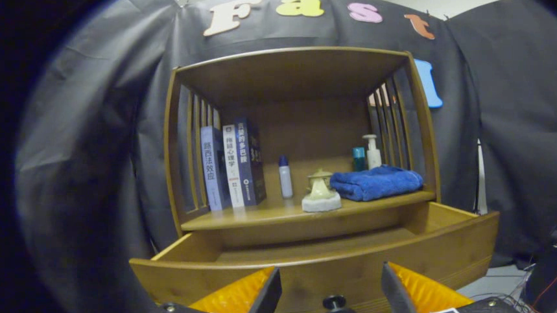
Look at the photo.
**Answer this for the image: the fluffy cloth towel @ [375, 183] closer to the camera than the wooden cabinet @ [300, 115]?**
yes

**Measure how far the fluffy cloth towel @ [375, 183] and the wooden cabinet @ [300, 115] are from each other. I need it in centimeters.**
44.2 centimeters

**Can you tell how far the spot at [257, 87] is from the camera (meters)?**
0.604 meters

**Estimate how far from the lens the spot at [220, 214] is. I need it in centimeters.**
45.7 centimeters

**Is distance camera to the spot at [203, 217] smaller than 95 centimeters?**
yes

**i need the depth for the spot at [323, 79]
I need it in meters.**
0.573 meters

